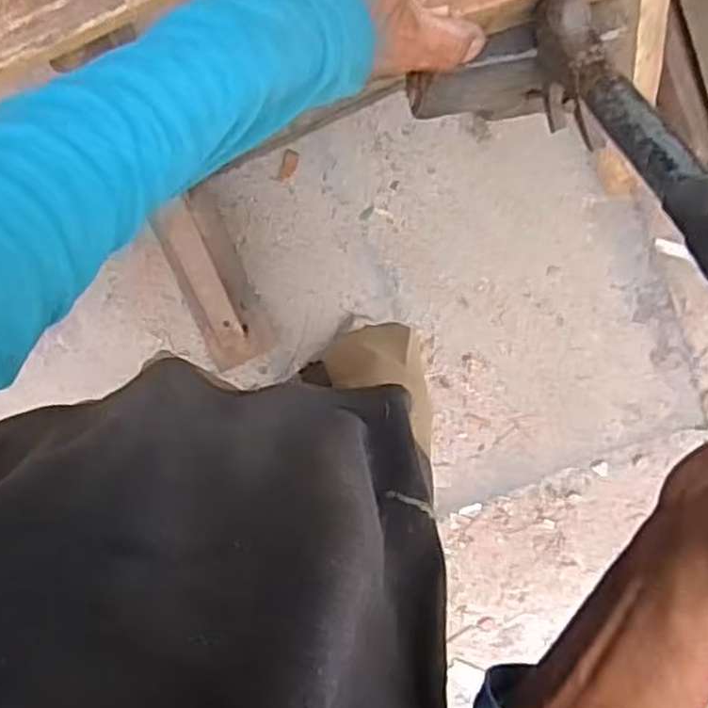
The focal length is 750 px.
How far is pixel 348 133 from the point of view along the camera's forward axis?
127.4 cm

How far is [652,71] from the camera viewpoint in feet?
3.90

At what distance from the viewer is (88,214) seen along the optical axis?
0.991ft

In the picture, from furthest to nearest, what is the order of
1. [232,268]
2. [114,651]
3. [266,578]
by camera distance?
[232,268]
[266,578]
[114,651]

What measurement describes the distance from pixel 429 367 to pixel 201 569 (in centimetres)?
106.1

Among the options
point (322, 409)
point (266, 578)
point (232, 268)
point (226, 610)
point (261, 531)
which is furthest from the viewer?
point (232, 268)

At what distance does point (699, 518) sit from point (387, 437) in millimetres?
294

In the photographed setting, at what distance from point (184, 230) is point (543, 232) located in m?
0.60

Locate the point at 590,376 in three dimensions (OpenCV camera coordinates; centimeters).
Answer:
(38.3, 4.3, 133.5)

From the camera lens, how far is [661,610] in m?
0.30

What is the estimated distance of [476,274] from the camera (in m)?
1.31

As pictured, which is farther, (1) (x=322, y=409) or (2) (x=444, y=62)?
(1) (x=322, y=409)

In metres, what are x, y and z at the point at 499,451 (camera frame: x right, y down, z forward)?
(0.236, 0.170, 1.317)

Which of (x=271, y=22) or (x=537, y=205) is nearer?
(x=271, y=22)

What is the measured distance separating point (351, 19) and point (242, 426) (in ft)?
0.74

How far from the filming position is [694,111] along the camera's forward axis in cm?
128.6

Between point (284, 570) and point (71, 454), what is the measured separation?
0.16 m

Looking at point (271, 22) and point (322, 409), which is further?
point (322, 409)

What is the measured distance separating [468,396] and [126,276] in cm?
61.0

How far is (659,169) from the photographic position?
0.37m

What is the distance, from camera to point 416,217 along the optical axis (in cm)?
129.7

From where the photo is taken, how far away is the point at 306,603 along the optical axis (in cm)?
26.5

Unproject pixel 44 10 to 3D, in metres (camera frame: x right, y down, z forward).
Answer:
(-0.230, -0.251, 0.547)
